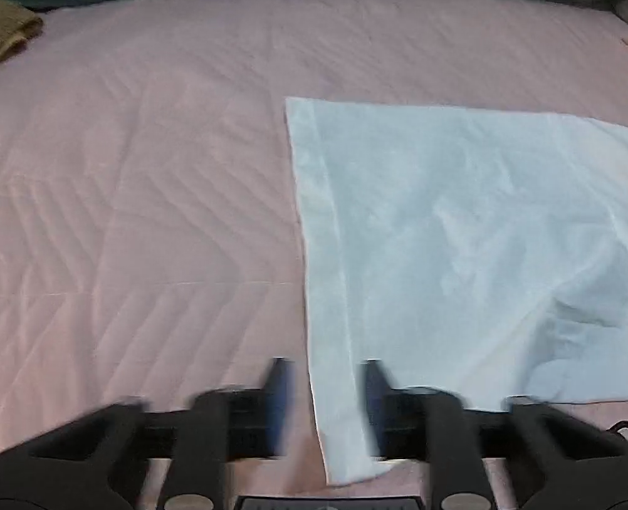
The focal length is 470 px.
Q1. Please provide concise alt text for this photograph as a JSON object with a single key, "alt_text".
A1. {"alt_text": "A black two-fingered gripper above a pale cloth partly spread on a pink quilted surface."}

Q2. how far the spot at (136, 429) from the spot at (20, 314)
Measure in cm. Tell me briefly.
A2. Somewhere around 23.7 cm.

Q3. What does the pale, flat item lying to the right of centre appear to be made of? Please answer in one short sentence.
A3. It appears to be made of woven fabric.

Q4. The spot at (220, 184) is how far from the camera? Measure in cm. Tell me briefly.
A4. 36.1 cm from the camera.

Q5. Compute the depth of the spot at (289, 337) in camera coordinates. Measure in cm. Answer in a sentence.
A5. It's 27.2 cm away.

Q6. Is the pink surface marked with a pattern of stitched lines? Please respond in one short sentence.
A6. Yes, the pink surface bears a pattern of stitched lines.

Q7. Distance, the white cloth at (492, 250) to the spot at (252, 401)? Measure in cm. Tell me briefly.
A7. roughly 26.3 cm

